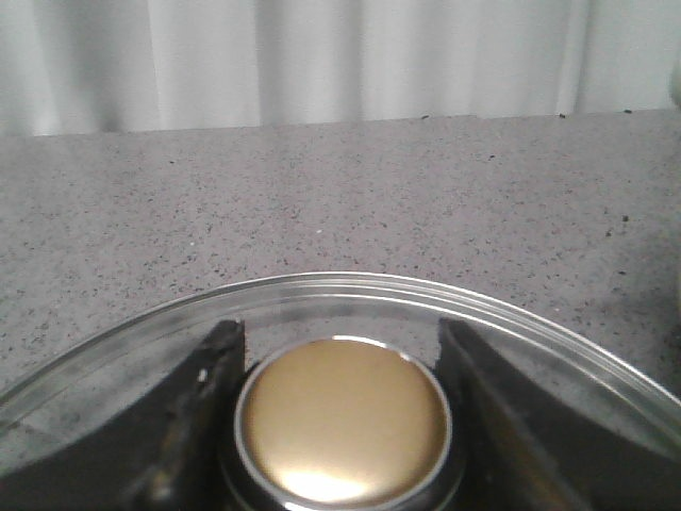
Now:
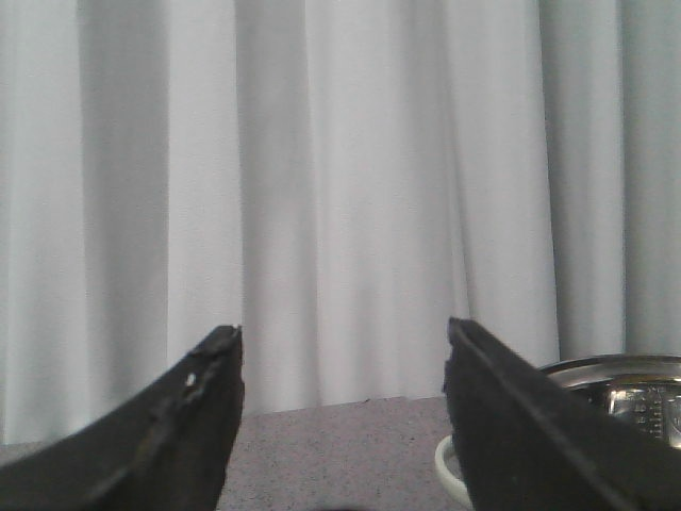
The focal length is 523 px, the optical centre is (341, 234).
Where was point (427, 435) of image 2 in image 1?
[512, 154]
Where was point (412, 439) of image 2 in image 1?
[491, 156]
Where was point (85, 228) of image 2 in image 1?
out of view
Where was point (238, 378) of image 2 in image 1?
on the gripper
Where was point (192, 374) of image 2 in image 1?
on the gripper
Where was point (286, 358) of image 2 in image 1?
[318, 51]
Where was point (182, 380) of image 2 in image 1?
on the gripper
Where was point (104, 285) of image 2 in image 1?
out of view
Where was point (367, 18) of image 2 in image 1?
out of view
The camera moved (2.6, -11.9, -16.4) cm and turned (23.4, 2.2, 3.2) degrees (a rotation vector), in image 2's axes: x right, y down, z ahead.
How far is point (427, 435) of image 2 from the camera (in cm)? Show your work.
In image 1: (512, 154)
Lens distortion: small
With the camera's turn undone = (512, 154) rotated by (-23.4, -2.2, -3.2) degrees = (494, 362)
Parallax in y = 362 - 435 = -73 px
Pixels from centre = 362 - 234 = 128 px
Depth = (focal length × move down - pixels from centre × move ahead) / parallax = (523 × (-11.9) - 128 × (-16.4)) / (-73) = (-6223.7 - (-2099.2)) / (-73) = -4124.5 / (-73) = 56.5 cm
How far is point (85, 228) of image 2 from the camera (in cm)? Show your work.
In image 1: out of view, so can't triangulate
Depth ≈ 60.4 cm
